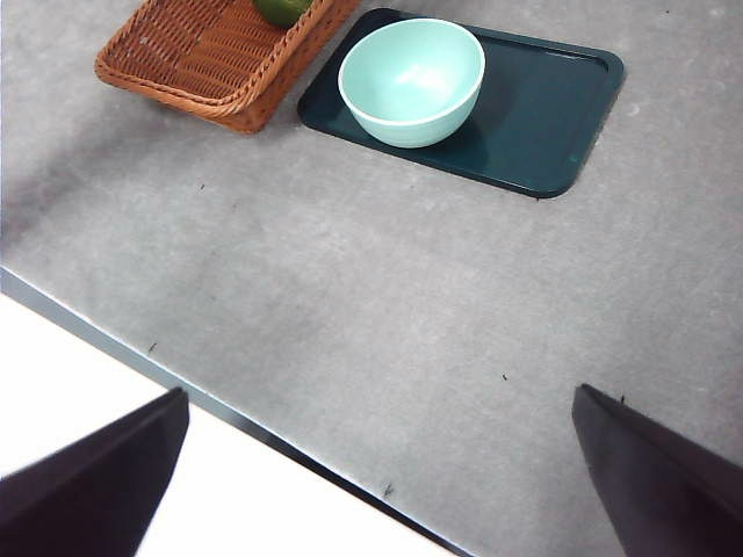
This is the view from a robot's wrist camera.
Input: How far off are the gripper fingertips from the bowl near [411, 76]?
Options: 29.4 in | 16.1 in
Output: 16.1 in
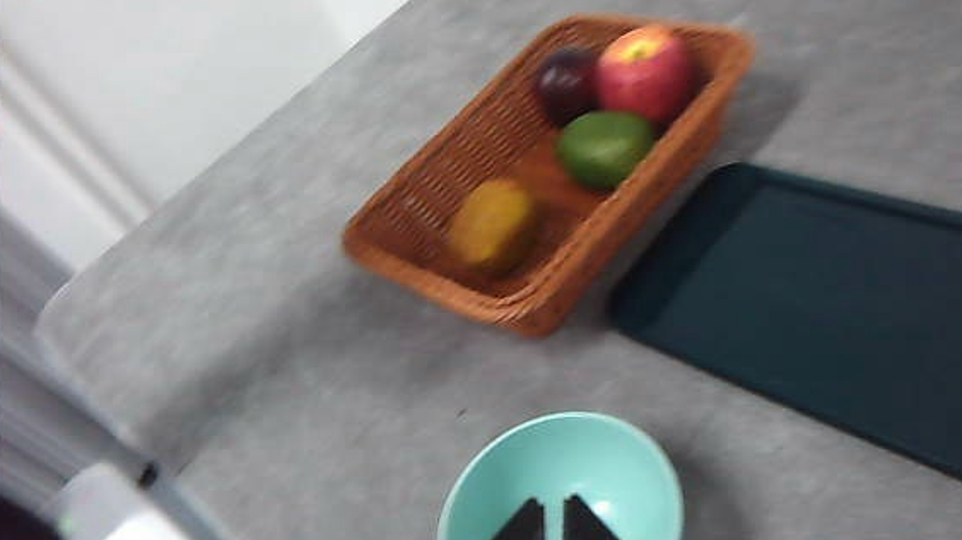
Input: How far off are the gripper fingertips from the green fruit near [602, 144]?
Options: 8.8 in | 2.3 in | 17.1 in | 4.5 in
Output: 17.1 in
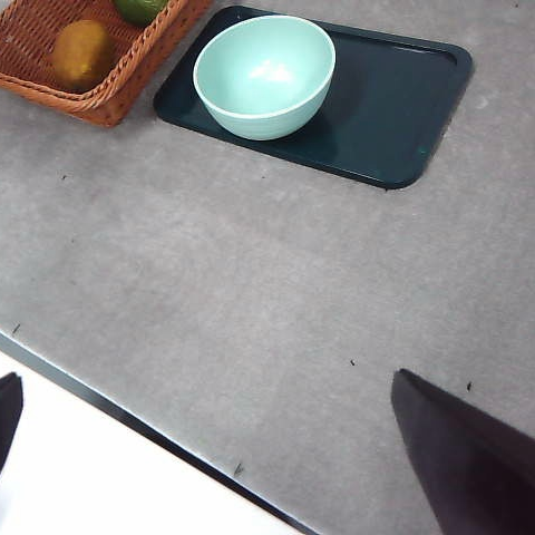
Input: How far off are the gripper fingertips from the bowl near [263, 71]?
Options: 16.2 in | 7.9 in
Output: 16.2 in
